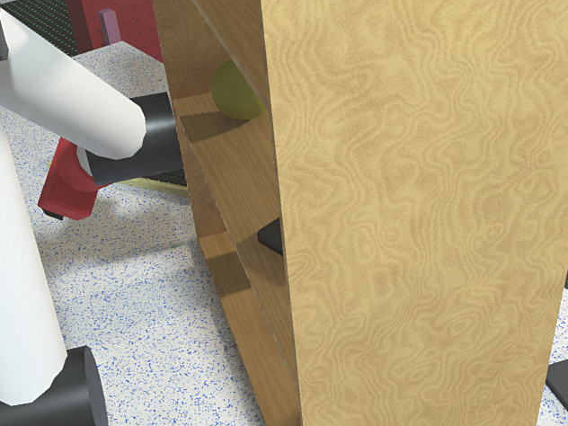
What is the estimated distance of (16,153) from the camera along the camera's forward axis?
125.0 cm

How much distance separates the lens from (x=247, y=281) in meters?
0.90

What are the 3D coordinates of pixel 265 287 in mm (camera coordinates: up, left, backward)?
(-60, 15, -565)

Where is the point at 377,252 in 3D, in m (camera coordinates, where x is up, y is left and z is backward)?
(-0.024, -0.057, -0.423)

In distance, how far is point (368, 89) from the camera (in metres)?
0.36

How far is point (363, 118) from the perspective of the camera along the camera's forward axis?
0.37 meters

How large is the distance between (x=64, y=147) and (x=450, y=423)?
1.608 ft

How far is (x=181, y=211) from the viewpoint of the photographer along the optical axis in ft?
3.47

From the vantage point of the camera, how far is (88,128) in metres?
0.59

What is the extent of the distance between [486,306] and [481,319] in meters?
0.01

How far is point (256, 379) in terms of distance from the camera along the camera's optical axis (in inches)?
30.22

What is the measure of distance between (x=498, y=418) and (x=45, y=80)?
17.41 inches

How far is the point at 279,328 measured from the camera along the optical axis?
1.723ft

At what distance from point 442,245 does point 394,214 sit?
0.158 feet

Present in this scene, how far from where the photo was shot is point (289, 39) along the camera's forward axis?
33.1cm

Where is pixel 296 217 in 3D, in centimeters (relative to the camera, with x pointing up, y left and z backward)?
(-0.3, -0.7, -38.9)
